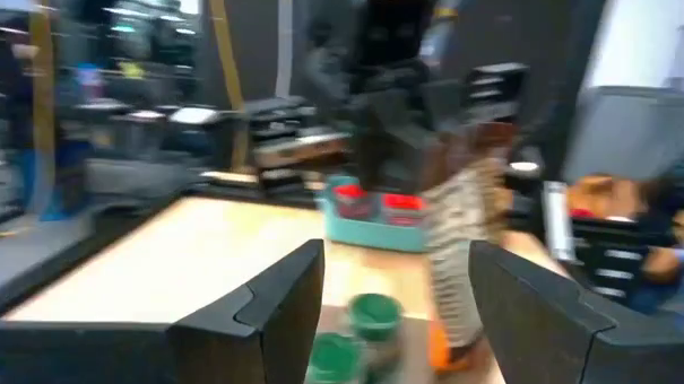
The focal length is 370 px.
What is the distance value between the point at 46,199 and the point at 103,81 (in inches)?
34.51

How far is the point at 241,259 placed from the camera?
557mm

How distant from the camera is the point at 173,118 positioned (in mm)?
2000

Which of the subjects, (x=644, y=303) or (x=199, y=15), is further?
(x=199, y=15)

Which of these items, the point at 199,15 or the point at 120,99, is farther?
the point at 199,15

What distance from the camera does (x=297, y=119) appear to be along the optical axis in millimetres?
202

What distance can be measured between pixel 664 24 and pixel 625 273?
3.244 meters

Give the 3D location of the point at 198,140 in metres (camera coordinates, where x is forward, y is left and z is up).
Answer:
(2.896, 1.123, 0.403)

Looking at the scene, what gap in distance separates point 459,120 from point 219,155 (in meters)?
2.541

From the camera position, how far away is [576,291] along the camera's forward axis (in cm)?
6.9

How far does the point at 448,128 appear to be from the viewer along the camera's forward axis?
19.1cm

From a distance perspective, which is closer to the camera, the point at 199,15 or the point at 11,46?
the point at 11,46

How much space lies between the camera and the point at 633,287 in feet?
2.405

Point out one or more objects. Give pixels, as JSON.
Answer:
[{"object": "packet", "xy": [462, 241]}]

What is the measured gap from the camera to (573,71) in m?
0.606

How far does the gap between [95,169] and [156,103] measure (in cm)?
147.8

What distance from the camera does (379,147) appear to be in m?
0.202

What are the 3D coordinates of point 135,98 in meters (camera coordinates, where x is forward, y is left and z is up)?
(2.315, 1.294, 0.584)
